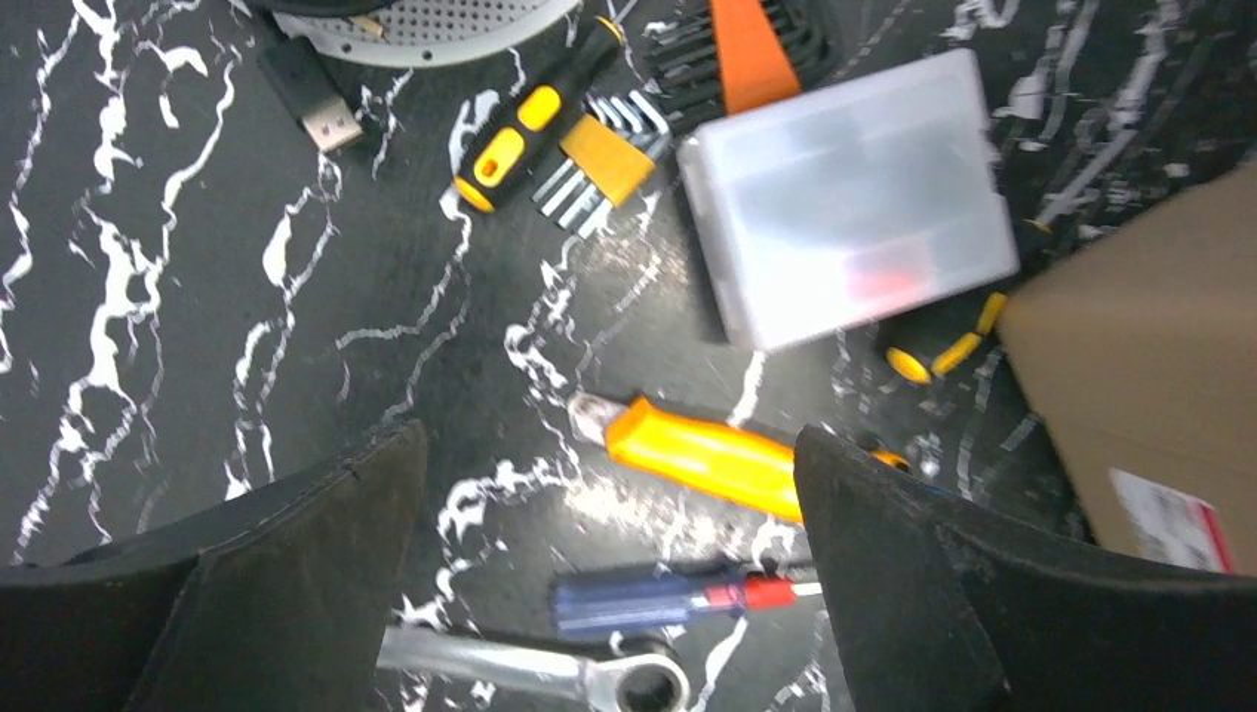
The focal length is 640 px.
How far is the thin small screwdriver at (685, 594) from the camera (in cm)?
25.3
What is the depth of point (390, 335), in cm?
25.7
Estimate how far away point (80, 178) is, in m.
0.239
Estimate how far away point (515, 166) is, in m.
0.233
